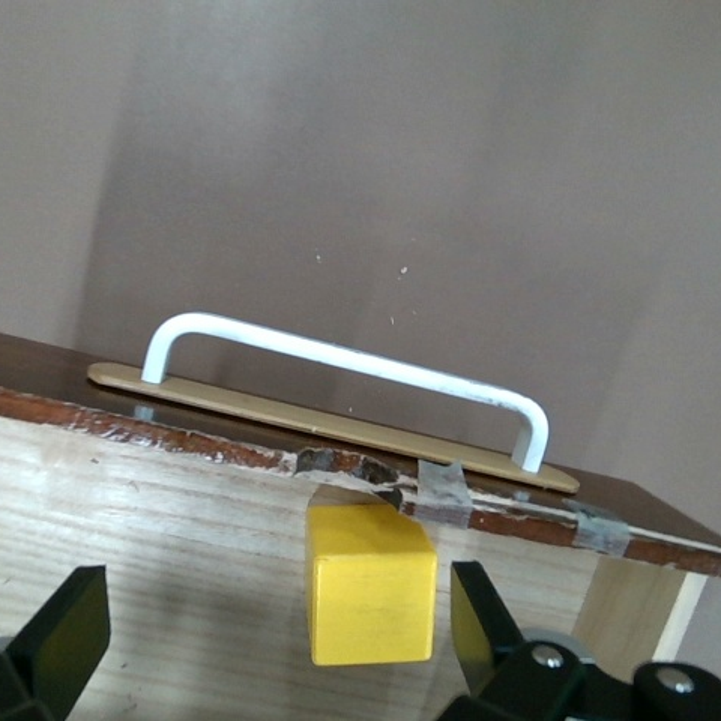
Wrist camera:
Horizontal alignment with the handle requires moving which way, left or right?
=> right
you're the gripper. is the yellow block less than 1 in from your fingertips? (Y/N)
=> N
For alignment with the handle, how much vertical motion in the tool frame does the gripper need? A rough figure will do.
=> up: 1 in
